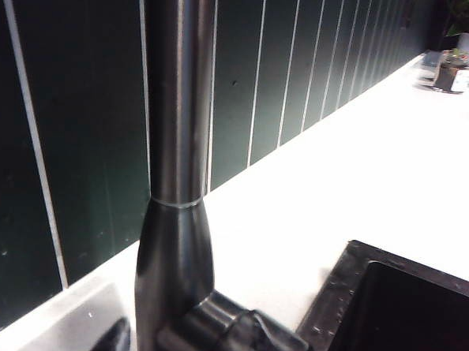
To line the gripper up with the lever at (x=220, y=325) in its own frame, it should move 0.8 cm to the right and 6.0 cm down.
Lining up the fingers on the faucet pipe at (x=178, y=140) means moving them 0.9 cm to the left and 2.7 cm up.
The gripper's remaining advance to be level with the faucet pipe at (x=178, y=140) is 7.0 cm.
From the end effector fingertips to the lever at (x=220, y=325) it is 8.1 cm.
